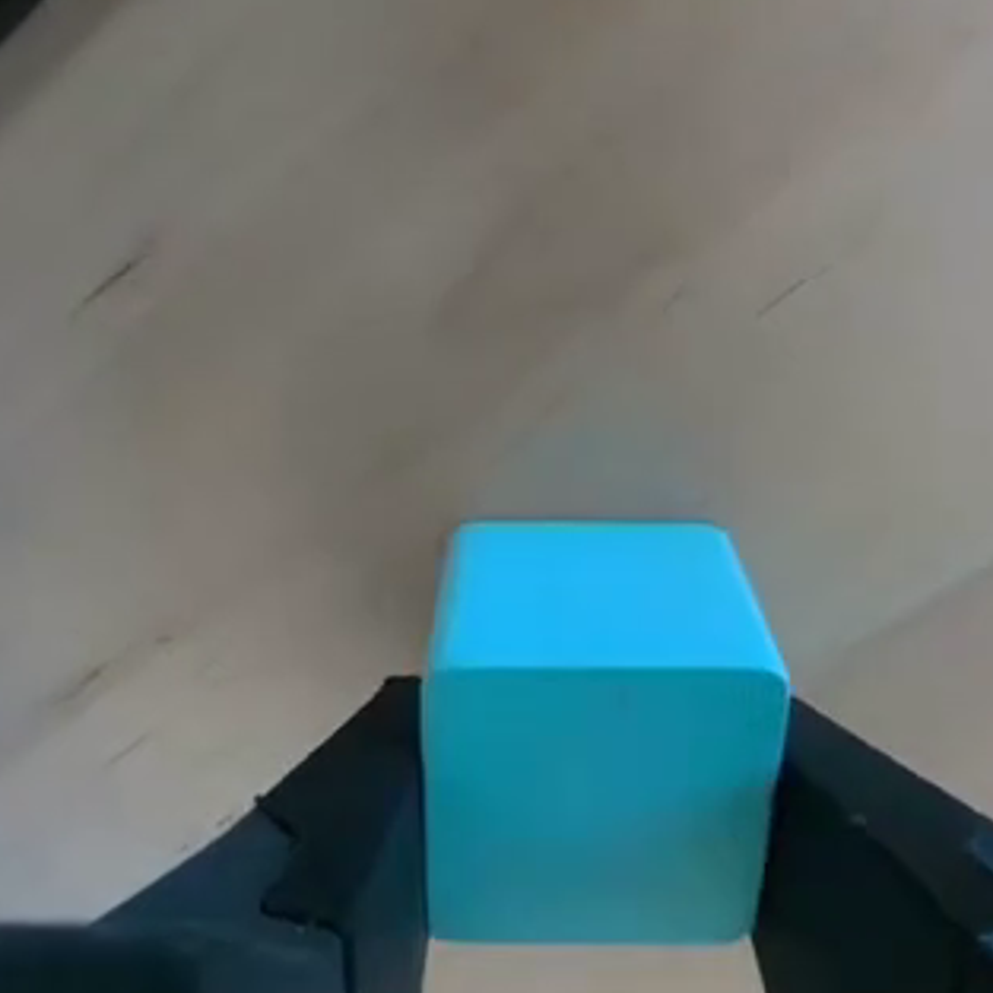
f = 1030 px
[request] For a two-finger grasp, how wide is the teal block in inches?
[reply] The estimated width of the teal block is 1.2 inches.
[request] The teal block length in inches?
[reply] The maximum extent of the teal block is roughly 1.7 inches.
